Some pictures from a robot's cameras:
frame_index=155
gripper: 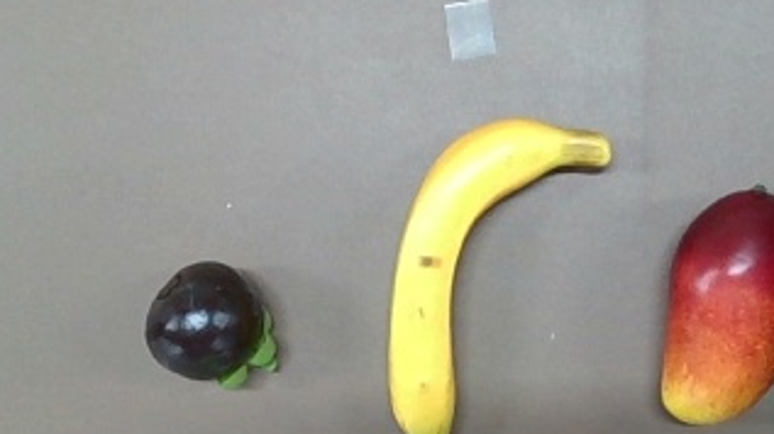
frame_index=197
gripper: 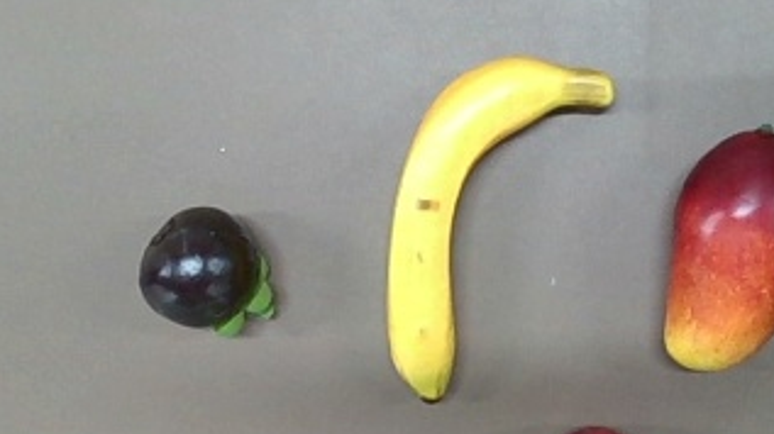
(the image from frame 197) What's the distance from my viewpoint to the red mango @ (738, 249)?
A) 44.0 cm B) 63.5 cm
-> A
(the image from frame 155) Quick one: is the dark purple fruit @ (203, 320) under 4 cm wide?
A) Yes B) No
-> B
